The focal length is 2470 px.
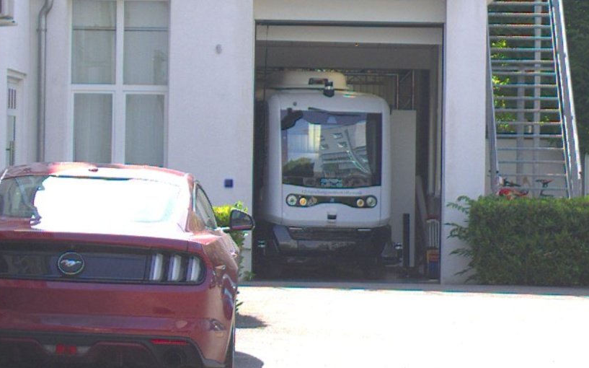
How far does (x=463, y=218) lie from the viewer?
3469 centimetres

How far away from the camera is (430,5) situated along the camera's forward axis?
31.8 meters

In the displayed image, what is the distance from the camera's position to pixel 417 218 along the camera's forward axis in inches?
1411

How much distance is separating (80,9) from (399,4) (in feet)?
13.4

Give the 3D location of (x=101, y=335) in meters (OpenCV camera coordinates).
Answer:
(-1.11, 0.86, 14.19)

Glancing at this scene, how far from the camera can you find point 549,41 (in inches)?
1654

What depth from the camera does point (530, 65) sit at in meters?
37.4

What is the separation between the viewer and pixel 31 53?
29.0 metres

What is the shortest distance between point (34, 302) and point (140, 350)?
67cm

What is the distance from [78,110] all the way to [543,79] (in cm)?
891

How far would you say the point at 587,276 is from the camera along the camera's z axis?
95.8 ft

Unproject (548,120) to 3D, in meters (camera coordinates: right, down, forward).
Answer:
(3.85, -0.95, 37.38)

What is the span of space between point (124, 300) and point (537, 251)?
15490mm

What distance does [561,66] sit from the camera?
39.9 m

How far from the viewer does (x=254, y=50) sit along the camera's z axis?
31290mm

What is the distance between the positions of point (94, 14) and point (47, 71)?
4.49 feet

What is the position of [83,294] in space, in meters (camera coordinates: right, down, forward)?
(-1.21, 0.63, 14.20)
